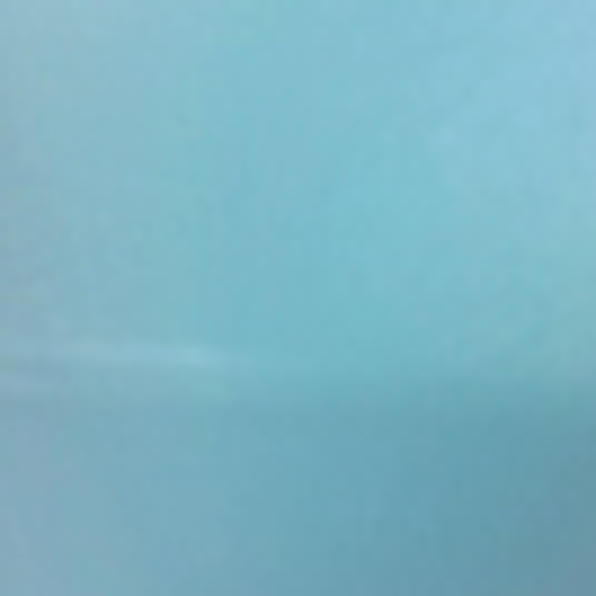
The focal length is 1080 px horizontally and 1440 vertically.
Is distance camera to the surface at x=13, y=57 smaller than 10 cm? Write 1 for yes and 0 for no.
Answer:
1
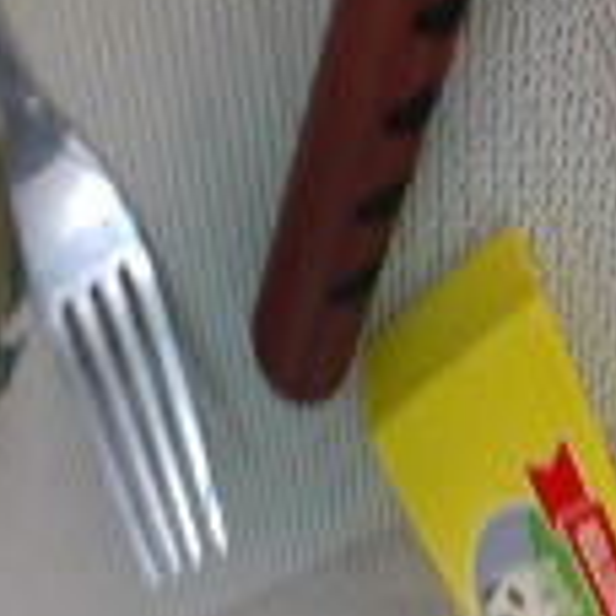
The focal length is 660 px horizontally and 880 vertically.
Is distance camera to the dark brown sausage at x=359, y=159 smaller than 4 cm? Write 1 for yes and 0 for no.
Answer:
0
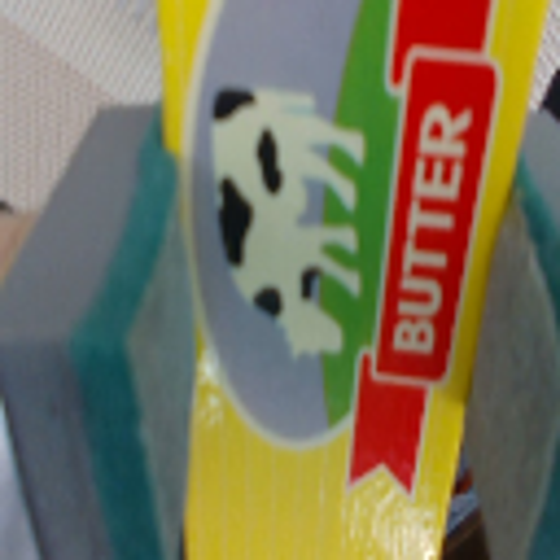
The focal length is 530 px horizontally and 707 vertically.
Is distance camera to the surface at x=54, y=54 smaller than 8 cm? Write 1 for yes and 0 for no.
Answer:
0
